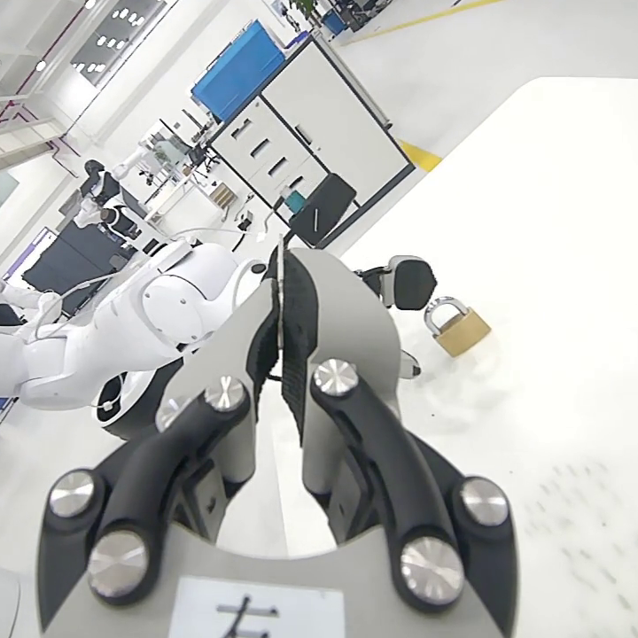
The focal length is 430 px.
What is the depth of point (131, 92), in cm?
578.7
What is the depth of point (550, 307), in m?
0.36
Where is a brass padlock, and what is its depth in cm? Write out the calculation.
Location: (464, 330)
Endpoints: (436, 340), (469, 308)
Span in pixels = √((469 − 436)² + (340 − 308)²) = 46 px
Actual span ≈ 4.1 cm
Distance = focal length × actual span / span in pixels = 430 × 4.1 / 46 = 38.3 cm
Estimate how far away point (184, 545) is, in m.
0.07
